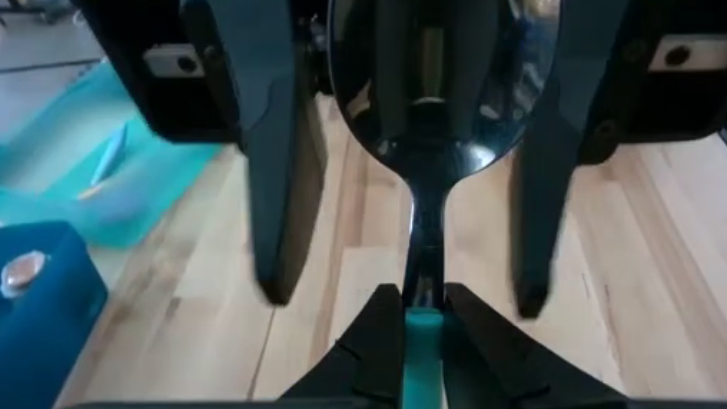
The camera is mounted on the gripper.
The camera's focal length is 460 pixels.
From where the camera stands, is the spot at pixel (354, 328) or the spot at pixel (382, 218) closer?
the spot at pixel (354, 328)
The spot at pixel (382, 218) and the shiny bowl at (417, 89): distance, in mm?
approx. 307 mm
Depth-wise, which is further back, the shiny bowl at (417, 89) or the spot at pixel (218, 37)?
the spot at pixel (218, 37)
